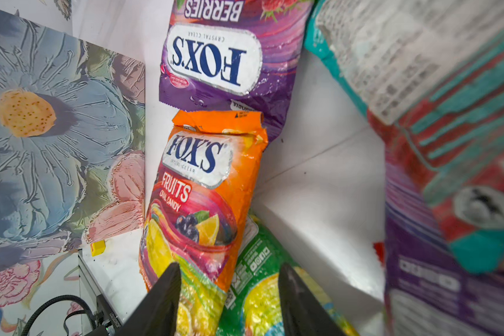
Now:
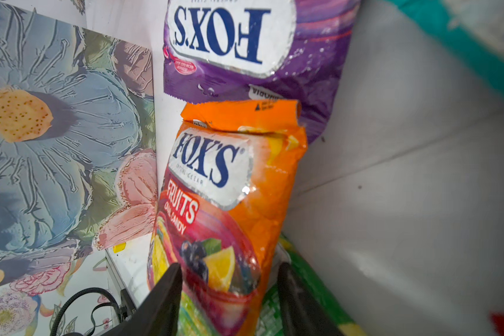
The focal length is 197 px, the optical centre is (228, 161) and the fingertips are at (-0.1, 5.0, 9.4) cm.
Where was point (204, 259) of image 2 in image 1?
[196, 226]
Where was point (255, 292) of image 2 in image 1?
[233, 243]
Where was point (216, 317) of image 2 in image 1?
[204, 266]
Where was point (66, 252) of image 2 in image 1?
[57, 243]
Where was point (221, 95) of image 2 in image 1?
[209, 105]
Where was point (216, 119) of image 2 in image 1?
[205, 123]
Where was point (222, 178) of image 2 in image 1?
[210, 165]
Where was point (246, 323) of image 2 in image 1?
[226, 265]
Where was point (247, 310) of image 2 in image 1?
[227, 256]
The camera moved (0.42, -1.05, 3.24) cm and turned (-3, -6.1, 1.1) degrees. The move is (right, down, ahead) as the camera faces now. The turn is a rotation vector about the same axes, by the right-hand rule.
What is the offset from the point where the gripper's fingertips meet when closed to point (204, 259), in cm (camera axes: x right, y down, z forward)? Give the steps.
Same point in image 1: (196, 226)
Lens distortion: small
Without the rotation = (196, 226) rotated by (3, 6.1, -1.1) degrees = (219, 214)
Disparity in y = 214 - 259 = -45 px
Pixels from centre = 214 - 161 = 53 px
Depth = (focal length * move down - pixels from centre * move ahead) / disparity = (197 * (-1.05) - 53 * 3.24) / (-45) = (-206.85 - 171.72) / (-45) = -378.57 / (-45) = 8.4 cm
Right of the camera ~ -1.0 cm
Down from the camera ~ 3.9 cm
Offset = (right, down, depth) - fingertips = (-1.0, 3.9, 8.4) - (-0.1, 5.0, 9.4) = (-0.9, -1.1, -1.0) cm
Between the fingers? maybe
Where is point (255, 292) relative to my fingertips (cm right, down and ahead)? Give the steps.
Same point in image 1: (233, 243)
Lens distortion: small
Without the rotation = (233, 243) rotated by (3, 6.1, -1.1) degrees = (255, 231)
Disparity in y = 231 - 292 = -61 px
Pixels from centre = 231 - 161 = 70 px
Depth = (focal length * move down - pixels from centre * move ahead) / disparity = (197 * (-1.05) - 70 * 3.24) / (-61) = (-206.85 - 226.8) / (-61) = -433.65 / (-61) = 7.1 cm
Right of the camera ~ 1.0 cm
Down from the camera ~ 4.4 cm
Offset = (right, down, depth) - fingertips = (1.0, 4.4, 7.1) - (-0.1, 5.0, 9.4) = (1.1, -0.6, -2.3) cm
Between the fingers? maybe
